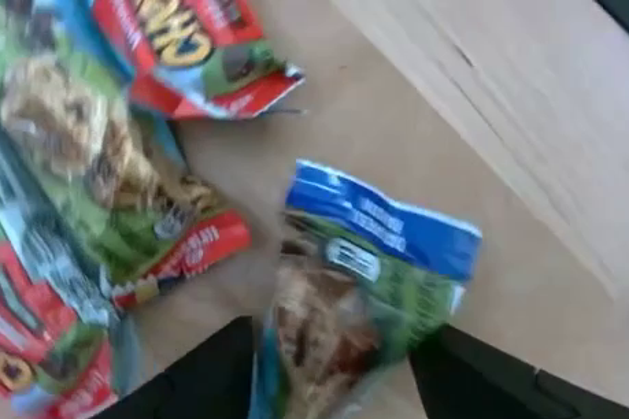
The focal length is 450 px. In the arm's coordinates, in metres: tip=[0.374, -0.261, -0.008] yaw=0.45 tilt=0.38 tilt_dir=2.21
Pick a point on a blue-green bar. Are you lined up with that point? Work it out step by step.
Blue-green bar: pixel (356, 315)
Spot straight below the gripper: (329, 328)
Error right in the picture ≈ 0.005 m
Error up in the picture ≈ 0.006 m
Picture right, in the arm's axes = (cos(yaw), sin(yaw)) = (cos(0.45), sin(0.45)) = (0.900, 0.435)
Picture up, in the arm's axes = (-sin(yaw), cos(yaw)) = (-0.435, 0.900)
Move = error right * picture right + error up * picture up = 0.005 * (0.900, 0.435) + 0.006 * (-0.435, 0.900) = (0.002, 0.008) m
New position = tip + move = (0.374, -0.261) + (0.002, 0.008) = (0.376, -0.253) m
Distance to move = sqrt(0.002^2 + 0.008^2) = 0.008 m
Lined up (within 0.02 m)? 0.008 < 0.02, so yes
